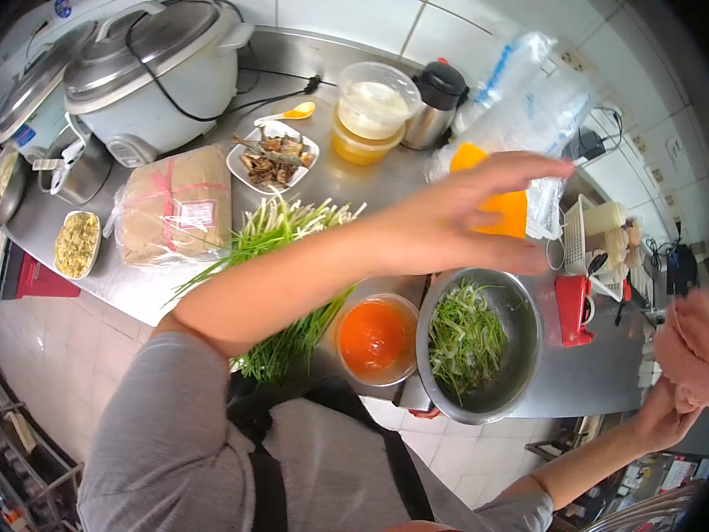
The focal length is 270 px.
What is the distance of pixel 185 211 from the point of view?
0.384 metres

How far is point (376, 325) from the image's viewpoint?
483 mm

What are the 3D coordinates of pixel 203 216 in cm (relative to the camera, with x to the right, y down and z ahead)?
(-24.6, -8.4, 39.5)

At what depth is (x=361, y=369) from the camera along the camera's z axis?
0.479m

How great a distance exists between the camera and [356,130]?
44.9 centimetres

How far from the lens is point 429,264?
0.502 ft

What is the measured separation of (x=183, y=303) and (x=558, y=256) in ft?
2.909

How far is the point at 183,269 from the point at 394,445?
0.460m

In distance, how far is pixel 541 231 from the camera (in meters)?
0.536

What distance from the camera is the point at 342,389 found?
315mm

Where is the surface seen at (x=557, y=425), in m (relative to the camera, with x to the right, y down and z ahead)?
(1.713, 1.273, 1.489)

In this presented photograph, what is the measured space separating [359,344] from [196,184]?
15.99 inches

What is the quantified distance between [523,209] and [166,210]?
0.582 m

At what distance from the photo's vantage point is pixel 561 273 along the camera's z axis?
643 mm

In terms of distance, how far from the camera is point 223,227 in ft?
1.359

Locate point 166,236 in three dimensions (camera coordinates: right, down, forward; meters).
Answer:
(-0.311, -0.053, 0.374)
